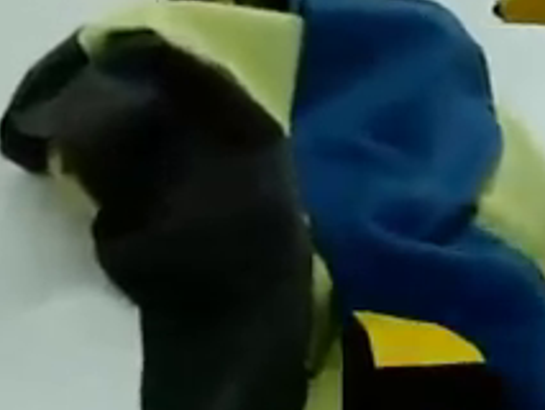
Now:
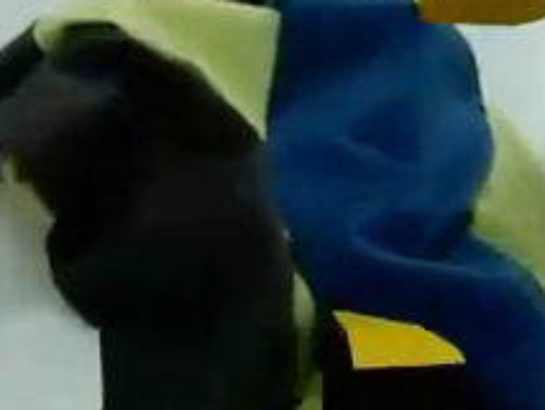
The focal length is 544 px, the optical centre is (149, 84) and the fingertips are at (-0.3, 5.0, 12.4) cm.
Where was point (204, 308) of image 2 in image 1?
[235, 285]
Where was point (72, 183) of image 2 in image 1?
[114, 177]
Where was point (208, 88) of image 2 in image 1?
[238, 89]
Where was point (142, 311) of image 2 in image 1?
[177, 291]
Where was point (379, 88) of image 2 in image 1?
[394, 88]
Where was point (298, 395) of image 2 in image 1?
[314, 367]
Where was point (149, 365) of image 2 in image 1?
[184, 338]
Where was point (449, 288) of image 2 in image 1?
[455, 272]
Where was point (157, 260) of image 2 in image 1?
[193, 243]
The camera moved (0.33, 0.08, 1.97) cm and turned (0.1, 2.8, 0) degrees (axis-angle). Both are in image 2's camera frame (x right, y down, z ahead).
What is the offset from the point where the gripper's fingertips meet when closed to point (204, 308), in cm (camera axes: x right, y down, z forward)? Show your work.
Same point in image 1: (235, 285)
Lens distortion: too large to triangulate
Depth by eye: about 14.0 cm
Right of the camera: about 1.5 cm
Down from the camera: about 6.1 cm
Offset = (right, down, depth) - fingertips = (1.5, 6.1, 14.0) - (-0.3, 5.0, 12.4) = (1.8, 1.1, 1.6) cm
If I closed now, would that point be between the fingertips? no
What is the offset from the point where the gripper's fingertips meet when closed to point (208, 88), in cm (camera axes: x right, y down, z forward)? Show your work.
Same point in image 1: (238, 89)
Lens distortion: small
Corrected for the turn = (238, 89) rotated by (-0.1, -2.8, 0) degrees = (211, 90)
Disparity in x = 211 - 208 = 3 px, too small to triangulate
Depth by eye: about 19.3 cm
Right of the camera = (x - centre x) * depth / focal length = (208 - 149) * 19.3 / 544 = 2.1 cm
Down from the camera = (y - centre y) * depth / focal length = (88 - 84) * 19.3 / 544 = 0.1 cm
Offset = (right, down, depth) - fingertips = (2.1, 0.1, 19.3) - (-0.3, 5.0, 12.4) = (2.4, -4.9, 6.9) cm
If I closed now, would that point be between the fingertips? no
